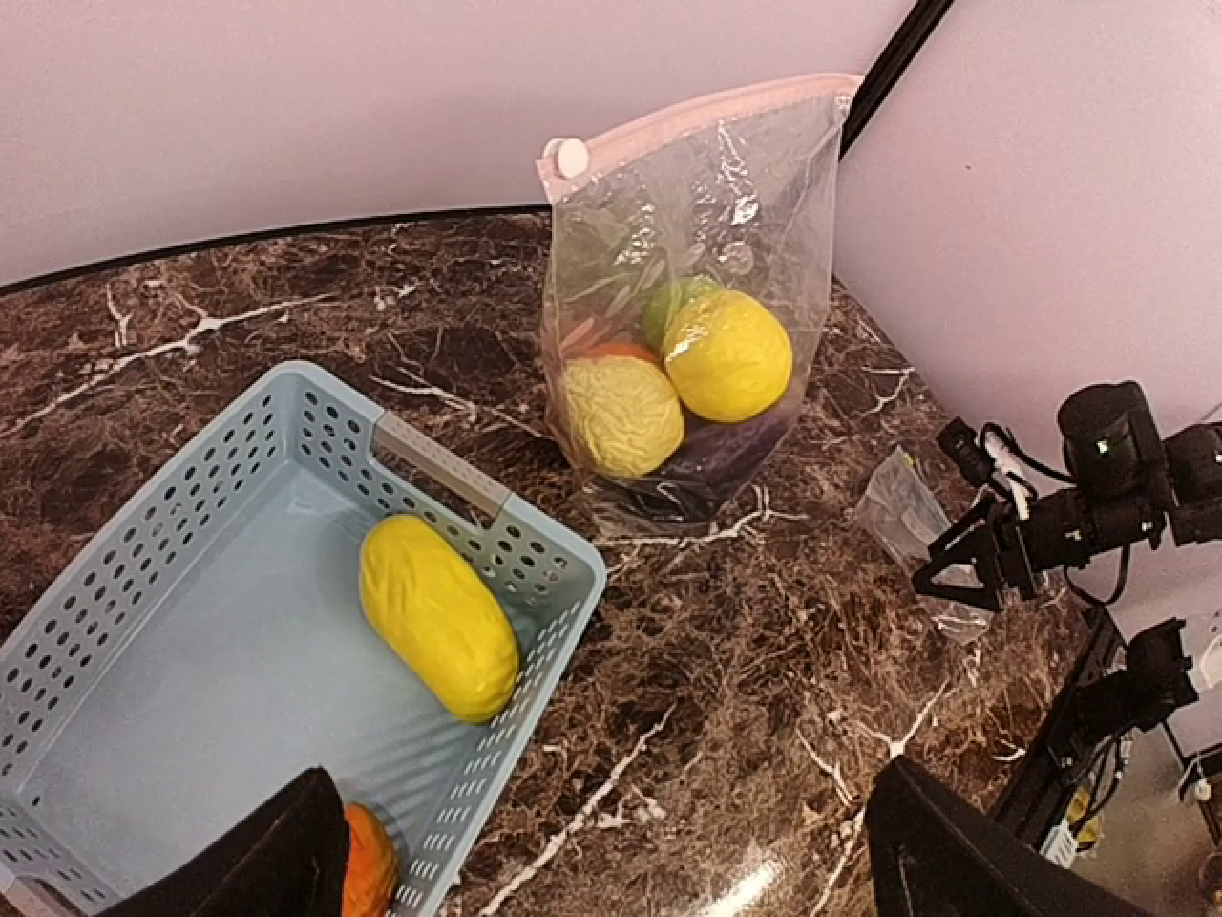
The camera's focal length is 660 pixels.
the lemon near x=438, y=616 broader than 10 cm No.
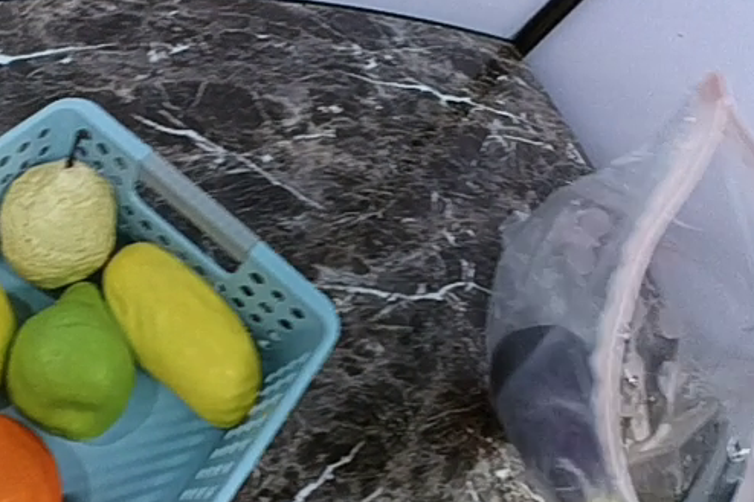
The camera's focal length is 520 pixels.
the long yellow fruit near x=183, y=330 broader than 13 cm No.
